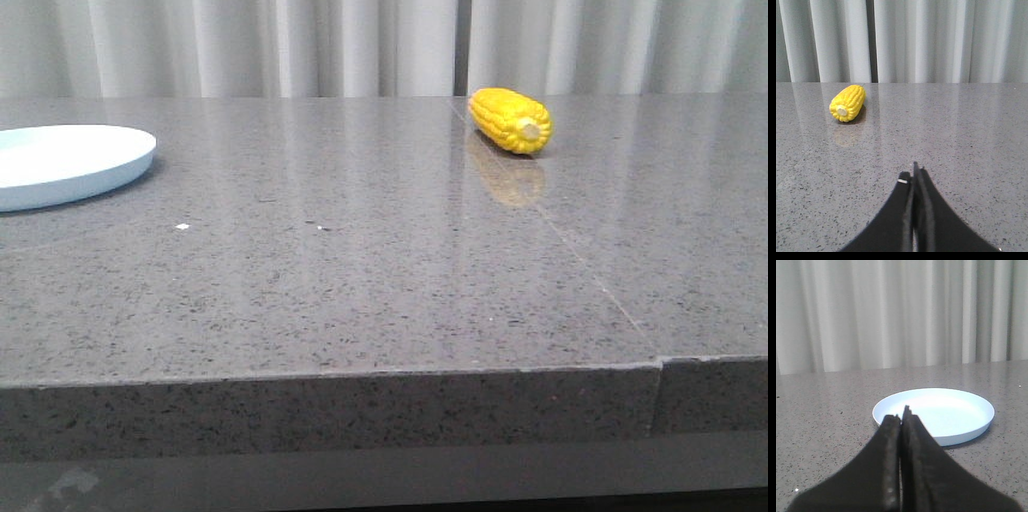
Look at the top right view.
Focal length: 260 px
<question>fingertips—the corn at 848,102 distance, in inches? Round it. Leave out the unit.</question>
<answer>14</answer>
